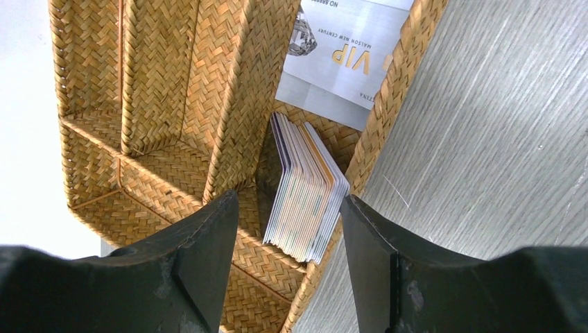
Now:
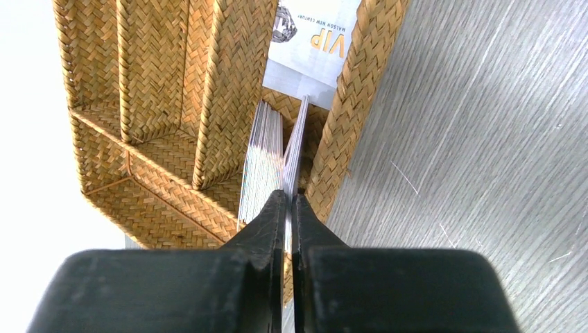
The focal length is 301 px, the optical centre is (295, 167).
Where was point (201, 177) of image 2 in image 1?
[212, 194]
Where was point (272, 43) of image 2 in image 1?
[288, 56]
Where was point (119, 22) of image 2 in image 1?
[127, 28]
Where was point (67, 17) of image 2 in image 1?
[63, 20]
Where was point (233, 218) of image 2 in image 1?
[248, 236]
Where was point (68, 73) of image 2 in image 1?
[60, 79]
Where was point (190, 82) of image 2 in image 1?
[194, 92]
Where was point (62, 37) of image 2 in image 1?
[56, 40]
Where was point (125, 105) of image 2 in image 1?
[127, 115]
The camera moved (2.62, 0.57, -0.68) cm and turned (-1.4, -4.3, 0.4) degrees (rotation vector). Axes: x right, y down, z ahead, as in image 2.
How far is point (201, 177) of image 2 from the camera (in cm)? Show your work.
In image 1: (212, 194)
Lens distortion: small
Without the rotation = (212, 194) rotated by (1.4, 4.3, -0.4) degrees = (236, 187)
Shift in x = 236 - 201 = 35 px
Pixels from centre = 236 - 295 = -59 px
Depth = (focal length * move right - pixels from centre * move ahead) / shift = (301 * 2.62 - (-59) * (-0.68)) / 35 = (788.62 - 40.12) / 35 = 748.5 / 35 = 21.4 cm
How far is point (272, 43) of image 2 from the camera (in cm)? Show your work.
In image 1: (288, 56)
Lens distortion: small
Without the rotation = (288, 56) rotated by (1.4, 4.3, -0.4) degrees = (310, 47)
Shift in x = 310 - 272 = 38 px
Pixels from centre = 310 - 295 = 15 px
Depth = (focal length * move right - pixels from centre * move ahead) / shift = (301 * 2.62 - 15 * (-0.68)) / 38 = (788.62 - (-10.2)) / 38 = 798.82 / 38 = 21.0 cm
